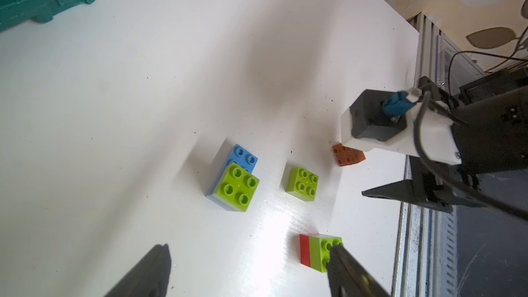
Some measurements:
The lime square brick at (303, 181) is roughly 37 mm across.
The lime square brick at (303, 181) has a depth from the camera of 262 mm.
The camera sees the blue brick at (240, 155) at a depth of 234 mm.
